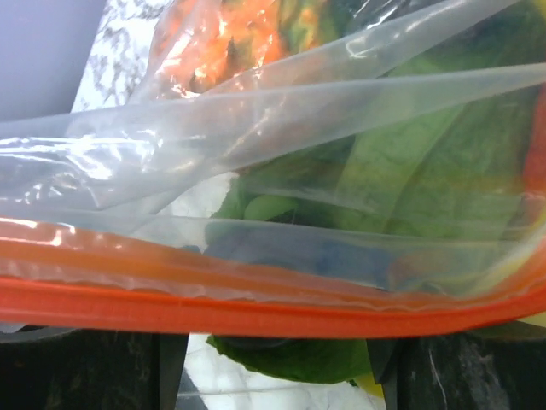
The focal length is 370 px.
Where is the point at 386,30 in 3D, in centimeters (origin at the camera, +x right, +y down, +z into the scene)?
(5.6, -8.6, 17.8)

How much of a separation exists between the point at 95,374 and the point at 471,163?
0.482 ft

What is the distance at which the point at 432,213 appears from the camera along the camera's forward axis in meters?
0.14

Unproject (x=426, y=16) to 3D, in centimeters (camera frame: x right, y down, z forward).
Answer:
(7.2, -8.9, 16.9)

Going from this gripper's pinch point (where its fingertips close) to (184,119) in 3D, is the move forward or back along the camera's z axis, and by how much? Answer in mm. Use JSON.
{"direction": "forward", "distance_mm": 56}

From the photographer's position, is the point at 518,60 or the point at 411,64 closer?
the point at 518,60

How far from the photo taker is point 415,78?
0.538ft

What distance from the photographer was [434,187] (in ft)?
0.49

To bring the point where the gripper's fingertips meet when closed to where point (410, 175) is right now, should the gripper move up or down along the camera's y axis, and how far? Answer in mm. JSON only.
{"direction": "up", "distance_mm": 32}

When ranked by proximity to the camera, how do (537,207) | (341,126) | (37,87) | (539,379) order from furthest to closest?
(37,87), (341,126), (537,207), (539,379)

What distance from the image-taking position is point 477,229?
0.448 feet

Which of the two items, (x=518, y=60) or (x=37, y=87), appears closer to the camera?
(x=518, y=60)

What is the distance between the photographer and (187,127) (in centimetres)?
20.3

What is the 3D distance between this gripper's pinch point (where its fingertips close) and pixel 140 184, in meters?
0.10

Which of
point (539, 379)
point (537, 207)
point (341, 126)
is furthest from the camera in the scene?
point (341, 126)

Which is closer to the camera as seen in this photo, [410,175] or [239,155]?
[410,175]

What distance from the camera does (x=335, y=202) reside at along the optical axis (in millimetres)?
154

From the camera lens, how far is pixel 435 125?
0.15 meters

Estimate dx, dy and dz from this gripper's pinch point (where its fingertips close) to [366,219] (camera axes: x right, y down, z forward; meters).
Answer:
(0.036, -0.013, 0.001)

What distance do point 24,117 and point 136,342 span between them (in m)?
0.57

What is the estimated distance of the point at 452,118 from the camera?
15.2 cm

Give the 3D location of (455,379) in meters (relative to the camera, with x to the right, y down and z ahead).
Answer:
(0.031, 0.030, 0.061)

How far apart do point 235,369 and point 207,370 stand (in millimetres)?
30

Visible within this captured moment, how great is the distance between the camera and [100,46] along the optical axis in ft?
1.59

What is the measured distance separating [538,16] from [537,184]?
0.07 meters
